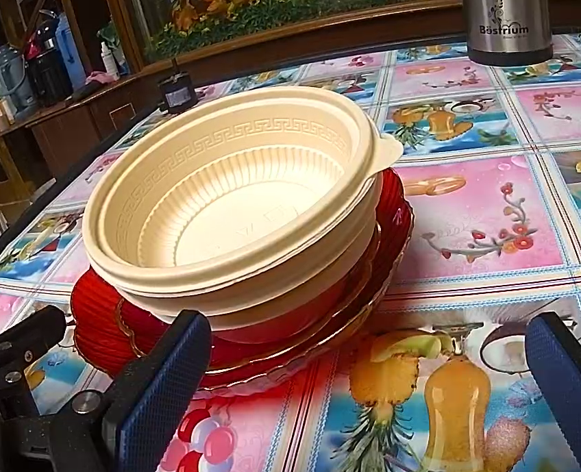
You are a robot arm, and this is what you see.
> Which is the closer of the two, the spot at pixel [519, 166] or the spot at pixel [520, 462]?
Of the spot at pixel [519, 166] and the spot at pixel [520, 462], the camera is closer to the spot at pixel [520, 462].
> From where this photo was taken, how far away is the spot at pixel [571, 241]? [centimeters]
The distance from the camera to the spot at pixel [571, 241] is 20.9 centimeters.
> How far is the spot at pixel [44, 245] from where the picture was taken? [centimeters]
The range from the camera to the spot at pixel [44, 245] is 42.4 centimeters.
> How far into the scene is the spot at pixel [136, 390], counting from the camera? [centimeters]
The camera's distance to the spot at pixel [136, 390] comes out to 8.2 centimeters.
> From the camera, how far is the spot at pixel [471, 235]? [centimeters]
From where the picture was taken, the spot at pixel [471, 235] is about 24.4 centimeters away.
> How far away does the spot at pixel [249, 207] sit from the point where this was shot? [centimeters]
The distance between the lens and the spot at pixel [249, 207] is 23.8 centimeters.
